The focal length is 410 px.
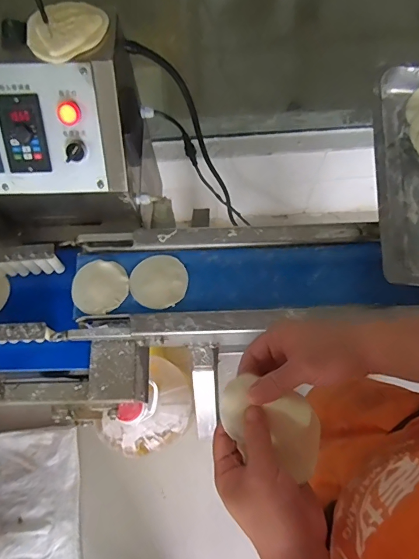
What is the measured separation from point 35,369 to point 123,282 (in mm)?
193

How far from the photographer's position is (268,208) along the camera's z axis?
4.801 feet

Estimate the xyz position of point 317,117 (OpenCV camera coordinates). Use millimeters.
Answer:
(298, -445, 1144)

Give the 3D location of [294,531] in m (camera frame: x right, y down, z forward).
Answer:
(0.067, 0.199, 0.322)

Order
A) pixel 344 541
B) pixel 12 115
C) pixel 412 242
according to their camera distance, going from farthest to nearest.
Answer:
pixel 412 242, pixel 12 115, pixel 344 541

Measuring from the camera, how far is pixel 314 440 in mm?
383

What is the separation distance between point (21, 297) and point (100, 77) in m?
0.357

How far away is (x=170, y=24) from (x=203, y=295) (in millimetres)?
1260

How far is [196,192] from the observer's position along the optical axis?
1.272 metres

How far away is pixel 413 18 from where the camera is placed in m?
1.426

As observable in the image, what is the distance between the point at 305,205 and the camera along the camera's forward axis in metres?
1.445

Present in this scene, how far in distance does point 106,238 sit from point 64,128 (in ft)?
0.558

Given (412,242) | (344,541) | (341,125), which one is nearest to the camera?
(344,541)

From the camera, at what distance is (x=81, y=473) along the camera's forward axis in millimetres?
1289

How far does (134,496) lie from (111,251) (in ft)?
3.291

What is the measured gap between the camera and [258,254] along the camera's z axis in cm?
64.5

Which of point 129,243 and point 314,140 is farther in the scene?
point 314,140

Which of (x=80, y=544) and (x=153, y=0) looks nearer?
(x=80, y=544)

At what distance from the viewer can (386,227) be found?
0.599 metres

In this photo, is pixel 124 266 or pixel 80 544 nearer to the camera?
pixel 124 266

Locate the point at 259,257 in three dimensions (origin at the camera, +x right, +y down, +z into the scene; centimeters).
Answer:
(7.9, -3.4, 64.4)

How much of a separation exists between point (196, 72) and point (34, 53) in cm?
114.6

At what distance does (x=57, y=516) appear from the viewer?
1.259 metres
